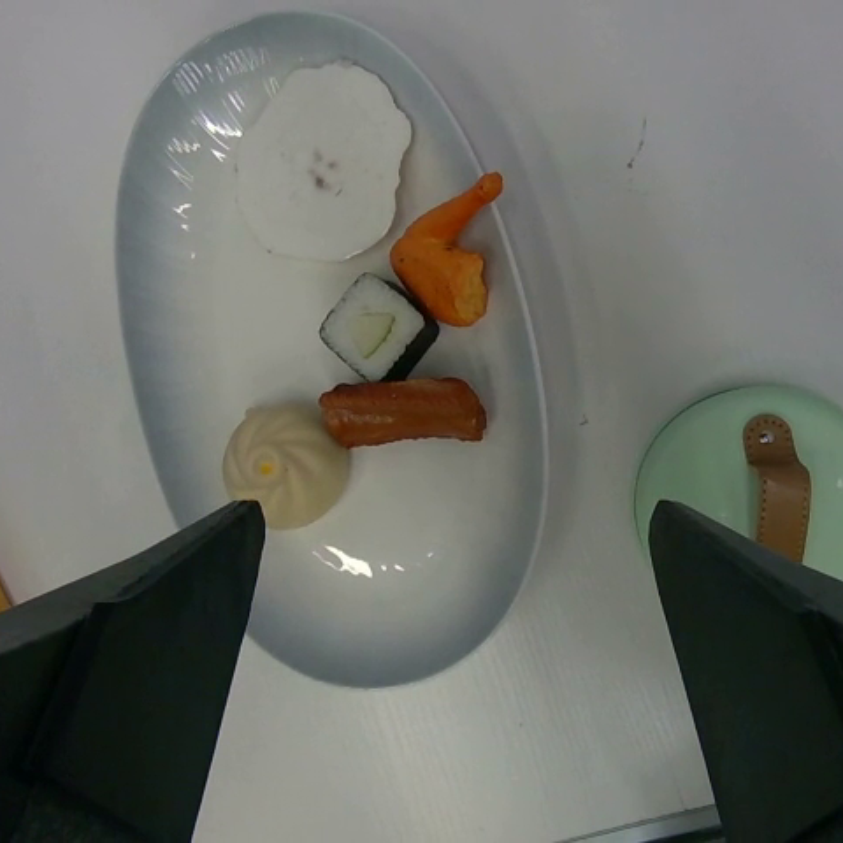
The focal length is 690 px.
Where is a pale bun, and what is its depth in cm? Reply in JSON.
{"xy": [288, 466], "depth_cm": 31.2}
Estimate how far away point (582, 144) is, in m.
0.324
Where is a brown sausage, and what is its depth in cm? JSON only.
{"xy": [403, 411], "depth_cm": 30.9}
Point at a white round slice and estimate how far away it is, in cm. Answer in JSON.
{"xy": [324, 158], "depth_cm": 32.5}
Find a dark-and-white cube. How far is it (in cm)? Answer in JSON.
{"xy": [376, 329], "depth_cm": 31.5}
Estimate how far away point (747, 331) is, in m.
0.311
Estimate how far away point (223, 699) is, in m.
0.128
